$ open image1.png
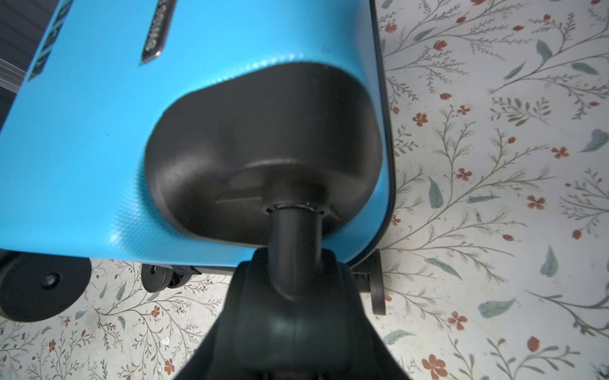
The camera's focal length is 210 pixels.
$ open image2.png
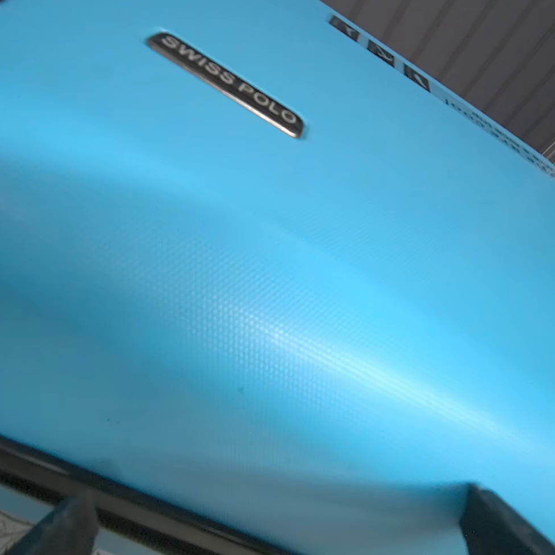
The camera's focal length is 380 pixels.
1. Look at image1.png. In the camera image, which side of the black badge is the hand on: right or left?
right
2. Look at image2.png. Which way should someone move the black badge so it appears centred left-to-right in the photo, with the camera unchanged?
right
